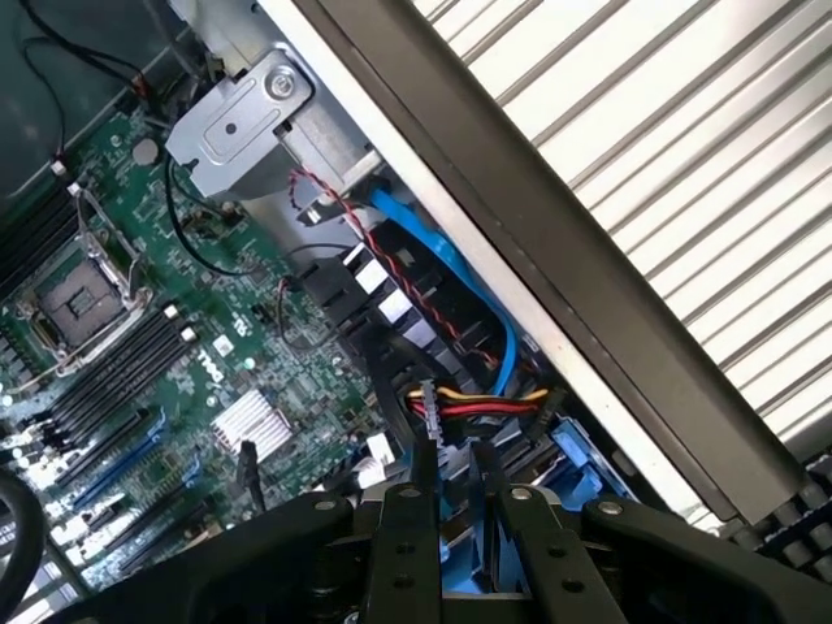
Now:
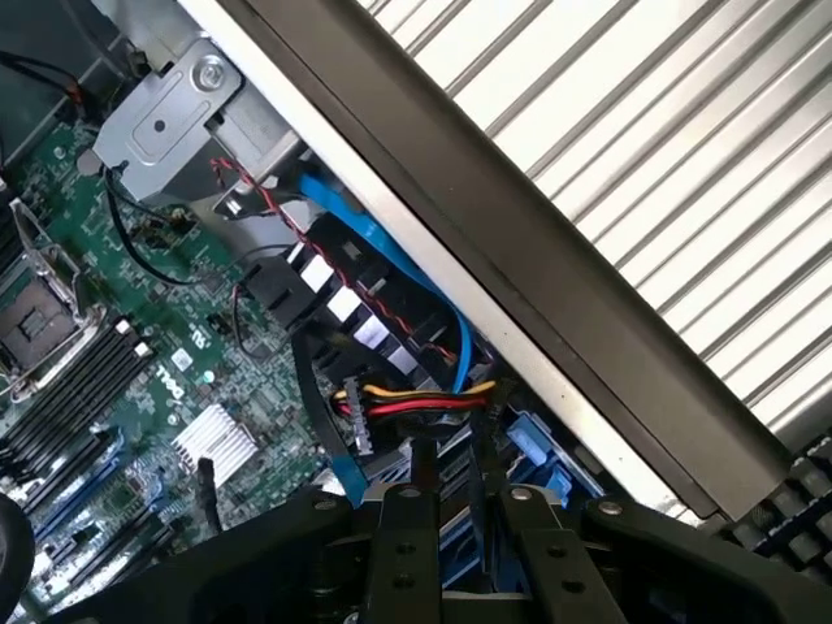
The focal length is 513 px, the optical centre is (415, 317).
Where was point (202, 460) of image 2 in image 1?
[244, 443]
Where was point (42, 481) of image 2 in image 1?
[82, 452]
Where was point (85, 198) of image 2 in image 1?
[138, 185]
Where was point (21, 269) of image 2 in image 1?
[72, 250]
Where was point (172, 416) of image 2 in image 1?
[210, 398]
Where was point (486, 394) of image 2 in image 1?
[539, 401]
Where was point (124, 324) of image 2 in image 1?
[172, 309]
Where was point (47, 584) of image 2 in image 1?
[82, 548]
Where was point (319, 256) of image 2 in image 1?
[375, 261]
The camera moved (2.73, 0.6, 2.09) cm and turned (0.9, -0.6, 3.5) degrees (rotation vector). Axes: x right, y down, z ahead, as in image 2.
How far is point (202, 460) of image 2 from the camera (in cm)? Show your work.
Match in image 1: (244, 443)
Lens distortion: small
Without the rotation = (244, 443) rotated by (-0.9, 0.6, -3.5) degrees = (258, 461)
Parallax in x = 258 − 202 = 56 px
Pixels from centre = 258 − 415 = -157 px
Depth = (focal length × move right − pixels from centre × move ahead) / parallax = (513 × 2.73 − (-157) × 2.09) / 56 = (1400.49 − (-328.13)) / 56 = 1728.62 / 56 = 30.9 cm
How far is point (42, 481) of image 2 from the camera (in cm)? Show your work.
Match in image 1: (82, 452)
Lens distortion: small
Without the rotation = (82, 452) rotated by (-0.9, 0.6, -3.5) degrees = (97, 480)
Parallax in x = 97 − 42 = 55 px
Pixels from centre = 97 − 415 = -318 px
Depth = (focal length × move right − pixels from centre × move ahead) / parallax = (513 × 2.73 − (-318) × 2.09) / 55 = (1400.49 − (-664.62)) / 55 = 2065.11 / 55 = 37.5 cm
